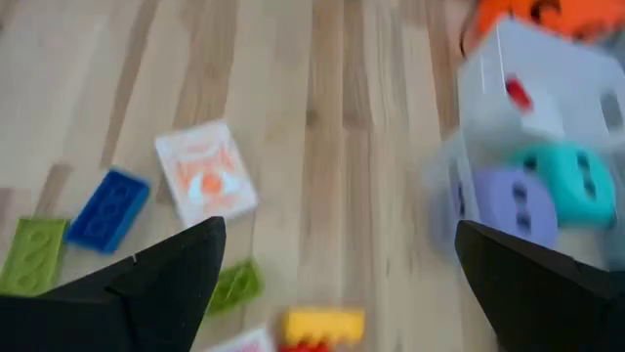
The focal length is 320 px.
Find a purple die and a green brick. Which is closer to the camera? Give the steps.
Purple die: at (515, 203), depth ≈ 28.7 cm
Green brick: at (31, 263), depth ≈ 23.6 cm
Depths: 23.6 < 28.7
Closer to the camera: green brick
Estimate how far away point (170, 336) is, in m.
0.074
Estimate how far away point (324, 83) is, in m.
0.383
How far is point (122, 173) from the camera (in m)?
0.265
